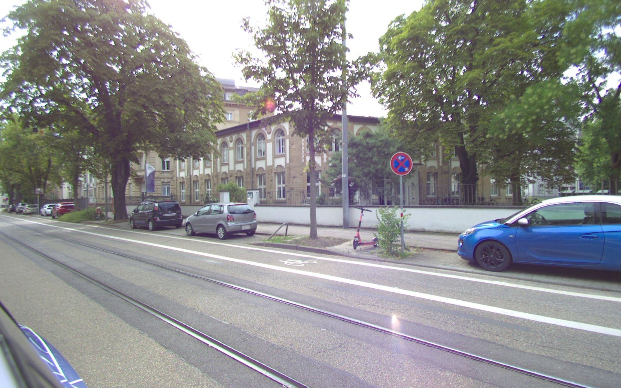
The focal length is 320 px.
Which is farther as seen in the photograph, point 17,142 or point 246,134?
point 17,142

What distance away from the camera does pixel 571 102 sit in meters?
13.3

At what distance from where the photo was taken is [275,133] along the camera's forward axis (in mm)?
26977

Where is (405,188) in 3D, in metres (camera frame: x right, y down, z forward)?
(8.66, -0.36, 28.15)

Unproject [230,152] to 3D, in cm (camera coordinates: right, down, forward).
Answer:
(-723, -376, 3110)

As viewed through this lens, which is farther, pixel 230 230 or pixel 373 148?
pixel 373 148

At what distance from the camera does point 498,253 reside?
6467 millimetres

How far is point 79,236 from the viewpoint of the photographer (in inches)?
596

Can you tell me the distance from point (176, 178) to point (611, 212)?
38.8 metres

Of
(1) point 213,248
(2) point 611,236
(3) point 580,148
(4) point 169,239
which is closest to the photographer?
(2) point 611,236

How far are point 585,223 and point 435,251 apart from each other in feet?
11.9

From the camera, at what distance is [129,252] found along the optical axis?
9.70 m

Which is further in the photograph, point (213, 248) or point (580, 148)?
point (580, 148)

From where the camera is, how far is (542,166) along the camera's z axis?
1823 centimetres

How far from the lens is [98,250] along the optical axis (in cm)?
1028

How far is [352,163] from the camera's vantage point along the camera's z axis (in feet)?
64.5

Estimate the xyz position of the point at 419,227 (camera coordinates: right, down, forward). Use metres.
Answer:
(4.35, 1.27, 12.40)

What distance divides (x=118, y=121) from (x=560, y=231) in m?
25.2

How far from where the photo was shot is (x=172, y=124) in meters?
22.7

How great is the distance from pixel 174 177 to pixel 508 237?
37.8 meters

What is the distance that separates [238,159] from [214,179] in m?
3.76

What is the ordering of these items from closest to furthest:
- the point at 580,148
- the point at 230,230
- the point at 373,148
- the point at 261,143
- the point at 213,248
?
the point at 213,248 < the point at 230,230 < the point at 580,148 < the point at 373,148 < the point at 261,143

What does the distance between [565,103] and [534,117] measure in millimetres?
1176
